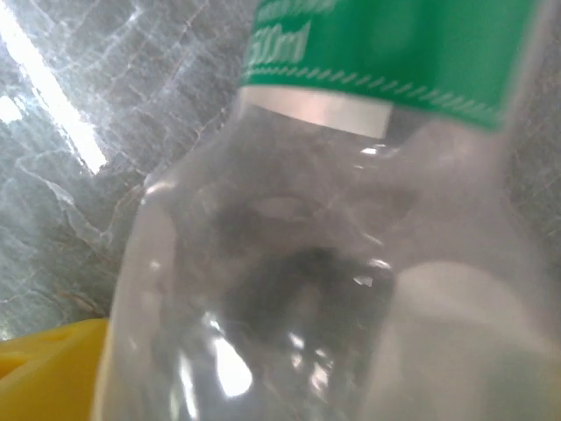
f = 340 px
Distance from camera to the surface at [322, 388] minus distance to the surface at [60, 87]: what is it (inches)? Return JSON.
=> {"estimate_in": 1.5}
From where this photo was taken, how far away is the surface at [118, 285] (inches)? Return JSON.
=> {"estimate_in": 3.6}
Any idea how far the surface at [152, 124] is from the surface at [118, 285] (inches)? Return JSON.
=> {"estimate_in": 1.7}
